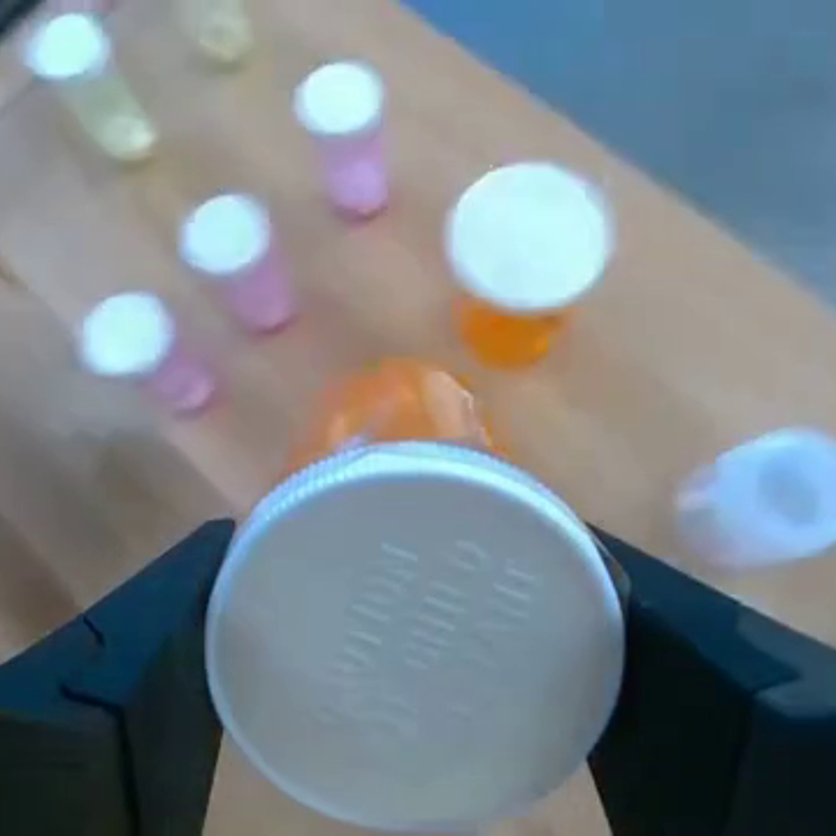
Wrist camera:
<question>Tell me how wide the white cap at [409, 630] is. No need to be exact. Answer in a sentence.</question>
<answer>A grasp on the white cap at [409, 630] requires a jaw opening of about 4 centimetres.</answer>
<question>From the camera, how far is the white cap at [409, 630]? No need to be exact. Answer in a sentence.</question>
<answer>From where the picture was taken, the white cap at [409, 630] is about 8 centimetres away.</answer>
